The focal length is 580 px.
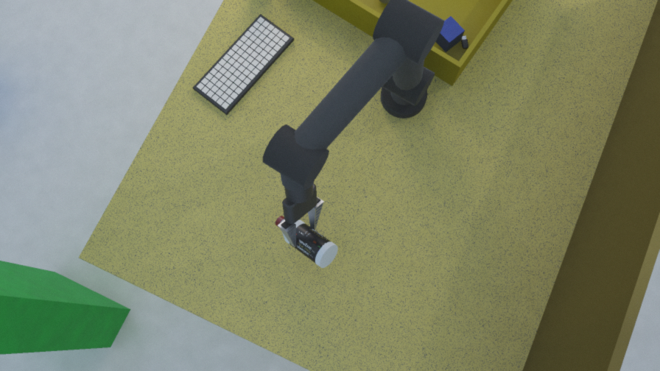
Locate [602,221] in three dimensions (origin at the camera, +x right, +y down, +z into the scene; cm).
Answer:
(63.8, 8.5, 134.4)

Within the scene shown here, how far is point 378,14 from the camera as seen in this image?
61.89 inches

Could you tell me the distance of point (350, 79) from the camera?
3.814ft

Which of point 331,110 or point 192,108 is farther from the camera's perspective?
point 192,108

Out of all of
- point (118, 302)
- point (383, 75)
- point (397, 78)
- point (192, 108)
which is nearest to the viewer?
point (383, 75)

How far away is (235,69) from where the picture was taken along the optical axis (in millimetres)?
1655

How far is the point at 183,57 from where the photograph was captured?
8.370 ft

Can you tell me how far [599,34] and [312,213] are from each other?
3.293ft

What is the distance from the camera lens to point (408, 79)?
4.546ft

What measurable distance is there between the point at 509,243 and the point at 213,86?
92.9 cm

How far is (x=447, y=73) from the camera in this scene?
1599 mm

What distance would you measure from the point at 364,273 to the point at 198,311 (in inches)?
17.62

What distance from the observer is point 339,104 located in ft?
3.836

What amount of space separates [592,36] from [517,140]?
1.309 ft

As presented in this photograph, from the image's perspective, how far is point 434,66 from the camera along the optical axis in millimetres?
1610

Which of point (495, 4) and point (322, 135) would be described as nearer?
point (322, 135)

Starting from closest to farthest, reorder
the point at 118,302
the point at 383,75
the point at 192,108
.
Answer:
1. the point at 383,75
2. the point at 192,108
3. the point at 118,302

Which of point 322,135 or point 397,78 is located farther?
point 397,78

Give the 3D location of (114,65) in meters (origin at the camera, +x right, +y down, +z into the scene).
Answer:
(-0.955, -0.531, 2.549)

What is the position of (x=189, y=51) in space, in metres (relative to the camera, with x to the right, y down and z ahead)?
(-0.624, -0.598, 2.557)

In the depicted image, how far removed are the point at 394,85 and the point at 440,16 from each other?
0.350 m

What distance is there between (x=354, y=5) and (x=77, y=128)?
4.855ft

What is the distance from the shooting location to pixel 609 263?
119.9 cm
